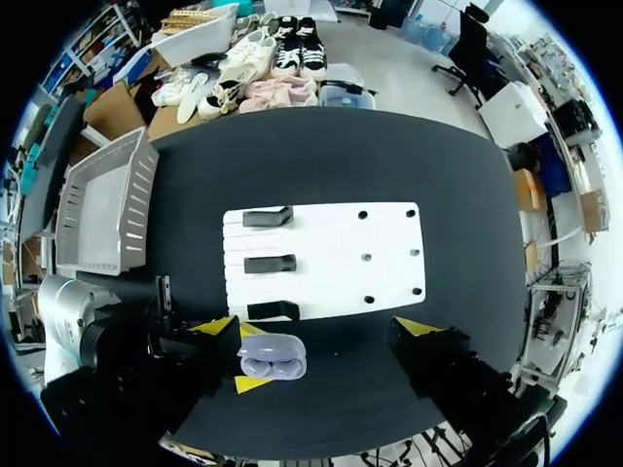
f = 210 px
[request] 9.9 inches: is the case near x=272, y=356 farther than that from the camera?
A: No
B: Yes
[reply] A
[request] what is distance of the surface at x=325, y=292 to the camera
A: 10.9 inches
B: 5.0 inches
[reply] A
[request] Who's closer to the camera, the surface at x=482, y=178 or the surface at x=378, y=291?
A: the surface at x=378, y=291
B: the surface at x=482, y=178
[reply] A
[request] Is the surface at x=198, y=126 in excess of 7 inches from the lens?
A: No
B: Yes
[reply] B
